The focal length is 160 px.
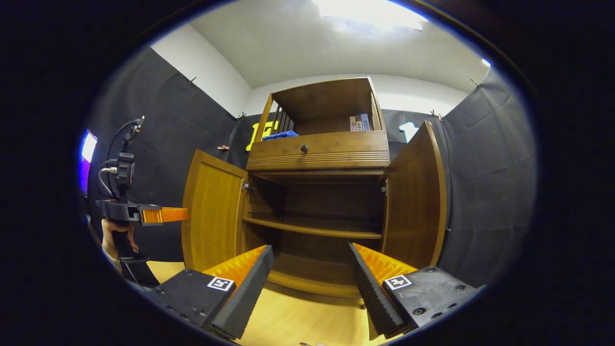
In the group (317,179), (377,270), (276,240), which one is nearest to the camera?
(377,270)

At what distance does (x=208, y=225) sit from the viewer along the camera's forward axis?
1.406ft

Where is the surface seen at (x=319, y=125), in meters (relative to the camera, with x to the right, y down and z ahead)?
(0.076, -0.405, 1.034)

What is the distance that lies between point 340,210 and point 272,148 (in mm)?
492

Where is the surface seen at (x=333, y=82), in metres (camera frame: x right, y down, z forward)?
(0.138, -0.597, 0.710)

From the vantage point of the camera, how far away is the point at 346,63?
1672 mm

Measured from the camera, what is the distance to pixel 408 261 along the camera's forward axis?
0.19m

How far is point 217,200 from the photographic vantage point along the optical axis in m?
0.48

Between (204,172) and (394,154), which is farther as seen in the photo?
(394,154)

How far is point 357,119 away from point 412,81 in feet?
6.25

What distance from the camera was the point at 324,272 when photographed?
67.9cm

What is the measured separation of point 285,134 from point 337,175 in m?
0.32

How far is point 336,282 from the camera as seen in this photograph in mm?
562

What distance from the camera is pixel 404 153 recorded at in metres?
0.28

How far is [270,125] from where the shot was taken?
126.8 cm

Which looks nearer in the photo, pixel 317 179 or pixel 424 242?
pixel 424 242

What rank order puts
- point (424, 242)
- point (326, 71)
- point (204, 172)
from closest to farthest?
point (424, 242) < point (204, 172) < point (326, 71)

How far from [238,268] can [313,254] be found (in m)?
0.85

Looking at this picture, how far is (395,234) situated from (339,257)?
1.940ft

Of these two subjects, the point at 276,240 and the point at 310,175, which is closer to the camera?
the point at 310,175

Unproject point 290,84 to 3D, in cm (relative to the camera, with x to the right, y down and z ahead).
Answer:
(-29.1, -168.4, 207.5)

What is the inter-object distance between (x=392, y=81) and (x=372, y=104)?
1.63m

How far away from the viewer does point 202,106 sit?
97.6cm
